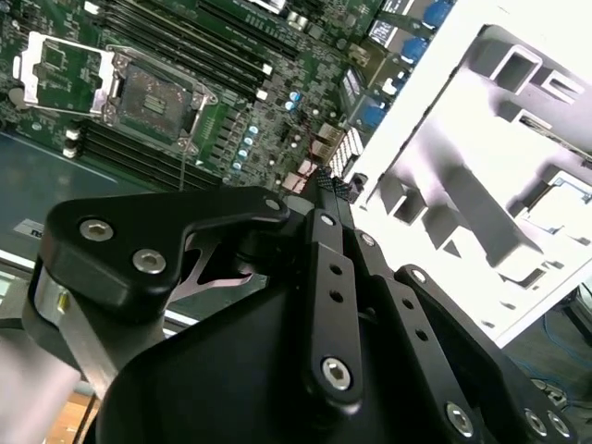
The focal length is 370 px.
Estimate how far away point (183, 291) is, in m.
0.095
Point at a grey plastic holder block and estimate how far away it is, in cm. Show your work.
Pixel: (506, 64)
Endpoints: (481, 48), (531, 78)
Apparent span = sqrt((531 - 481)^2 + (78 - 48)^2) = 58 px
Physical span: about 5.0 cm
Distance from the camera = focal length * physical span / apparent span = 370 * 5.0 / 58 = 31.9 cm
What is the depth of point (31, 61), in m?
0.281
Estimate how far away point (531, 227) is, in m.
0.405
